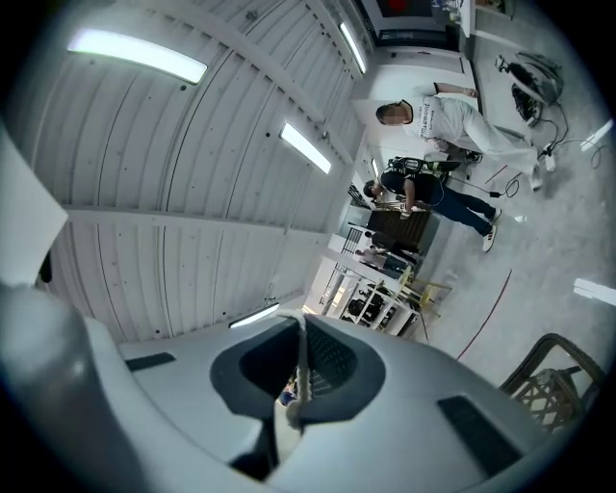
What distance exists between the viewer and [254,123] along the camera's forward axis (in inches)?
56.94

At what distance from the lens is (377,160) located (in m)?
4.501

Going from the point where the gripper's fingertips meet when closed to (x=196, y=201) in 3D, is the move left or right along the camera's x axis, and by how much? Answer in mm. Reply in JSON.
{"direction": "left", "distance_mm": 1207}

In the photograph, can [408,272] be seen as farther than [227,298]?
No

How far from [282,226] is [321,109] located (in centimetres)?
226.5

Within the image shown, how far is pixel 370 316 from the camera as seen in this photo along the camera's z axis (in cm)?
328.2

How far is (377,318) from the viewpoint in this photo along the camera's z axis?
285.4cm

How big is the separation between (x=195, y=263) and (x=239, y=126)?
1.775 m

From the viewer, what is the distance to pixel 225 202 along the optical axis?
5.411ft

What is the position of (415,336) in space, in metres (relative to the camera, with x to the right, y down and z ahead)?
(1.824, 1.560, 1.810)

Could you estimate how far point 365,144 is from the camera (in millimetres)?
3595

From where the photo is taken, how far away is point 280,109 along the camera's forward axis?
1575mm

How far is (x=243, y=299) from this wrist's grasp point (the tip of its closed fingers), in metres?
2.927

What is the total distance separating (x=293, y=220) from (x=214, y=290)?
185.5cm

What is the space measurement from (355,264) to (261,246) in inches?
87.96

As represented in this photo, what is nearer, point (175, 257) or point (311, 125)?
point (175, 257)

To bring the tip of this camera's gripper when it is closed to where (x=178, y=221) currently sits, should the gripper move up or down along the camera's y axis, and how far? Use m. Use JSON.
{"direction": "up", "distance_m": 0.255}

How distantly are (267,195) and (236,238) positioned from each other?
2.565 feet

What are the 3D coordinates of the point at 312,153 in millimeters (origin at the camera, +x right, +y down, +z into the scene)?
(98, -1266, 1868)

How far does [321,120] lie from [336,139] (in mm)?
588

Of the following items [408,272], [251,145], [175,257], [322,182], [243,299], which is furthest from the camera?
[322,182]

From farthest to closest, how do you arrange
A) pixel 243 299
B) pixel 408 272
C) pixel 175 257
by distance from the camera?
pixel 243 299 → pixel 408 272 → pixel 175 257

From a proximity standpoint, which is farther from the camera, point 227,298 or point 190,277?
point 227,298

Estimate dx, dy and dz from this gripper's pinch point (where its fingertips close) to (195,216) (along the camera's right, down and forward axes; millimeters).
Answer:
(-1197, -344, 1252)

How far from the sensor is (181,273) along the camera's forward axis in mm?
1488

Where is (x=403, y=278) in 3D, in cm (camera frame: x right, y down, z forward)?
(142.7, 52.5, 183.7)

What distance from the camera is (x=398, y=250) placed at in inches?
128.51
